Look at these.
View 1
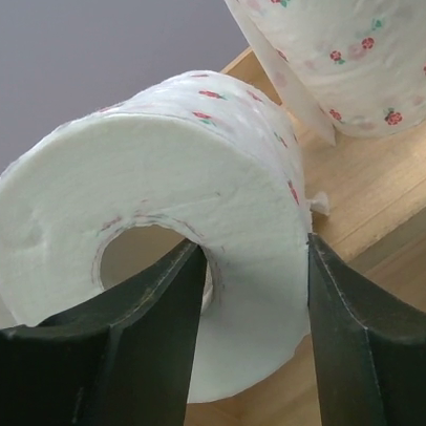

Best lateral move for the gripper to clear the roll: left.
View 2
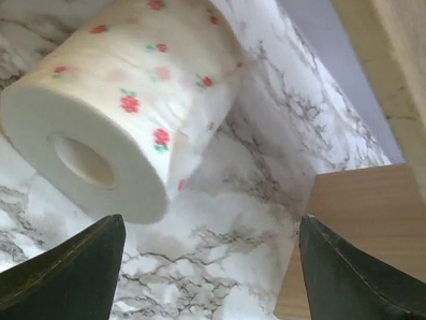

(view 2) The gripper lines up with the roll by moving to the left.
